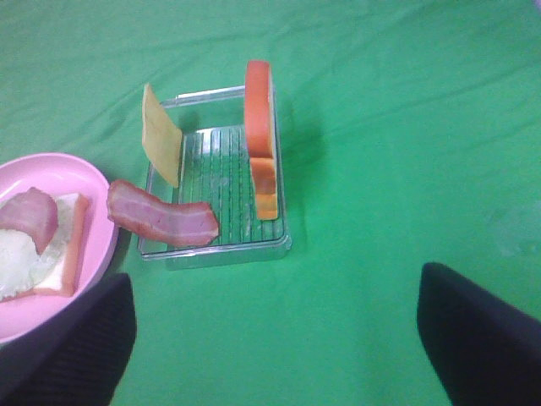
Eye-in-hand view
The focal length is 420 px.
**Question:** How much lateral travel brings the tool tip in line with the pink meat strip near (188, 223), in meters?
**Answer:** 0.073 left

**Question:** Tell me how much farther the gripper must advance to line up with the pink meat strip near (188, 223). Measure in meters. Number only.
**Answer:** 0.270

